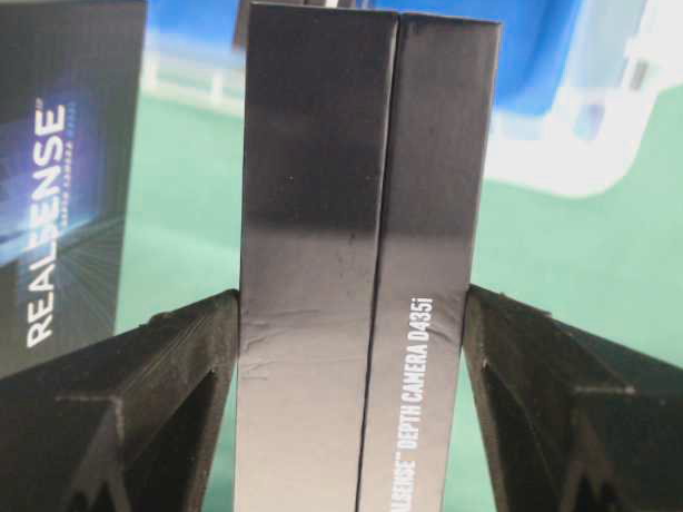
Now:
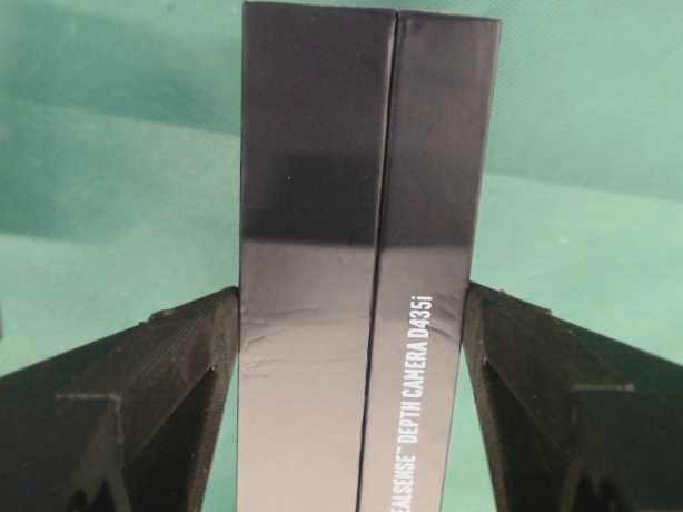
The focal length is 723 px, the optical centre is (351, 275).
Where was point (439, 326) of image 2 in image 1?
moved
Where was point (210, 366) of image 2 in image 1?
on the gripper
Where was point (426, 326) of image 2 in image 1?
moved
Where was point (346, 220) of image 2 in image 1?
moved
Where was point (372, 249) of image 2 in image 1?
moved
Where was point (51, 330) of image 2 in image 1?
hidden
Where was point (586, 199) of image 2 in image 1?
hidden
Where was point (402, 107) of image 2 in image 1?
moved
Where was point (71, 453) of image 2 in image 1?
on the gripper
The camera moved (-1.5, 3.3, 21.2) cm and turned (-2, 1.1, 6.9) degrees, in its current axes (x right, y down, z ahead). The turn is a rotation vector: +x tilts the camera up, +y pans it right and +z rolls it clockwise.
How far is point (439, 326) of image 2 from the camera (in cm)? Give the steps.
Match in image 1: it moved, so can't triangulate
Estimated depth ≈ 15.6 cm
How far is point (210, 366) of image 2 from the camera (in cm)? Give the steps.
Match in image 1: it moves with the camera, so can't triangulate
Estimated depth ≈ 13.2 cm
